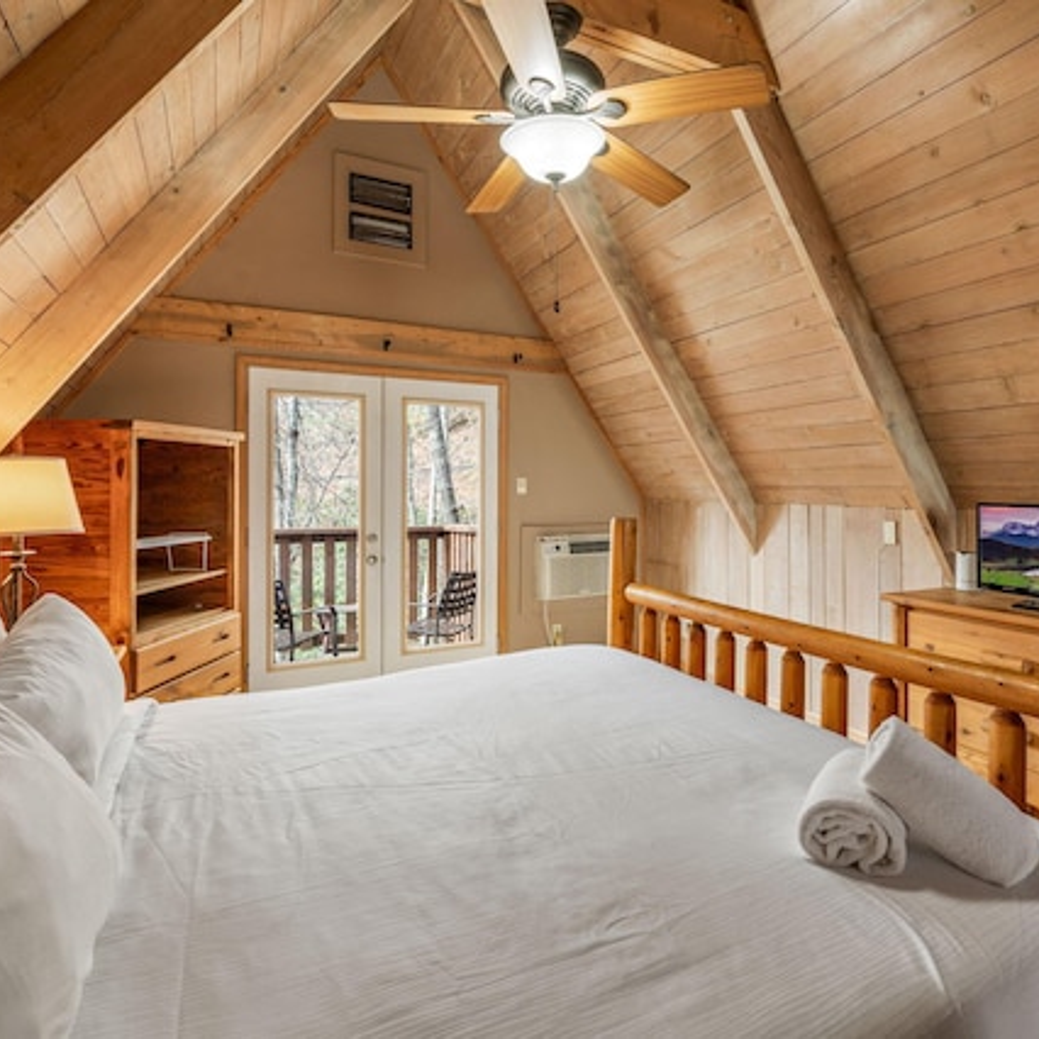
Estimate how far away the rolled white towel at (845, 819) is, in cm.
111.3
